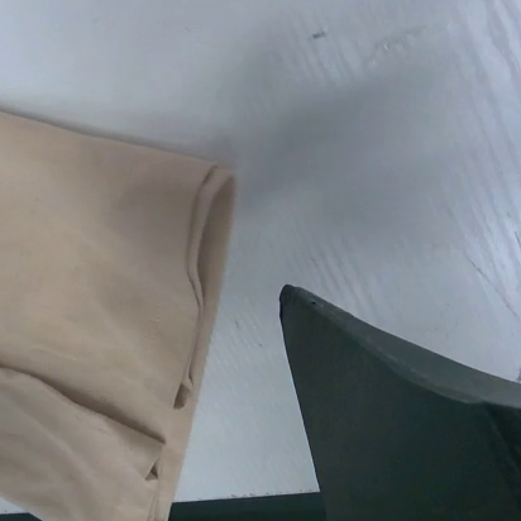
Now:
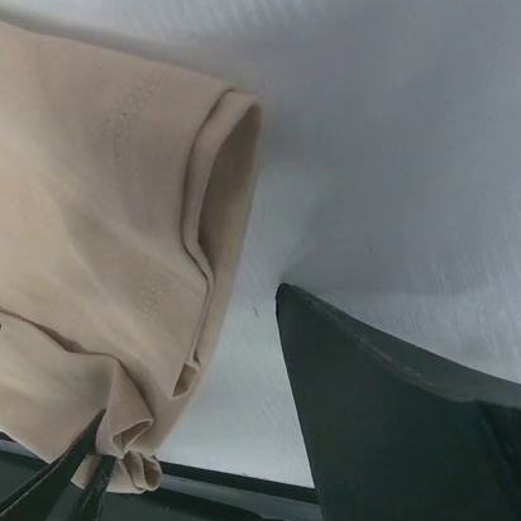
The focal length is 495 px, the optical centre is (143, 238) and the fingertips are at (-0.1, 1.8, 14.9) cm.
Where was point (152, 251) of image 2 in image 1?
[159, 286]
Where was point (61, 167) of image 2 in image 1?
[90, 227]
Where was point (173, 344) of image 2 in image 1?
[174, 360]
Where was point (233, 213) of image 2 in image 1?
[217, 255]
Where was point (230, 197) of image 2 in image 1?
[216, 243]
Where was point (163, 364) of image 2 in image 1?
[165, 380]
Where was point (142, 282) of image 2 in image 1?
[148, 315]
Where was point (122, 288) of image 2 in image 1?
[131, 323]
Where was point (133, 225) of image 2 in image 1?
[147, 267]
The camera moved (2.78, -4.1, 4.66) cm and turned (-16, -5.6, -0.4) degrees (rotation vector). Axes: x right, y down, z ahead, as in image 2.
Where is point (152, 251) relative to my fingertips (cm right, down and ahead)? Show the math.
In image 1: (159, 286)
Lens distortion: small
Without the rotation = (159, 286) rotated by (16, 5.6, 0.4) degrees = (209, 147)
Shift in y = 147 - 251 = -104 px
Pixels from centre = 147 - 238 = -91 px
Depth = (focal length * move down - pixels from centre * move ahead) / shift = (495 * (-4.1) - (-91) * 4.66) / (-104) = (-2029.5 - (-424.06)) / (-104) = -1605.44 / (-104) = 15.4 cm
Right of the camera = (x - centre x) * depth / focal length = (152 - 143) * 15.4 / 495 = 0.3 cm
Down from the camera = (y - centre y) * depth / focal length = (251 - 238) * 15.4 / 495 = 0.4 cm
Offset = (right, down, depth) - fingertips = (0.3, 0.4, 15.4) - (-0.1, 1.8, 14.9) = (0.4, -1.4, 0.5) cm
Between the fingers? maybe
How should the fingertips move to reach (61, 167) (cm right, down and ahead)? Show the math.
In image 1: (90, 227)
Lens distortion: small
Without the rotation = (90, 227) rotated by (16, 5.6, 0.4) degrees = (138, 84)
Shift in y = 84 - 167 = -83 px
Pixels from centre = 84 - 238 = -154 px
Depth = (focal length * move down - pixels from centre * move ahead) / shift = (495 * (-4.1) - (-154) * 4.66) / (-83) = (-2029.5 - (-717.64)) / (-83) = -1311.86 / (-83) = 15.8 cm
Right of the camera = (x - centre x) * depth / focal length = (61 - 143) * 15.8 / 495 = -2.6 cm
Down from the camera = (y - centre y) * depth / focal length = (167 - 238) * 15.8 / 495 = -2.3 cm
Offset = (right, down, depth) - fingertips = (-2.6, -2.3, 15.8) - (-0.1, 1.8, 14.9) = (-2.5, -4.1, 0.9) cm
Between the fingers? no
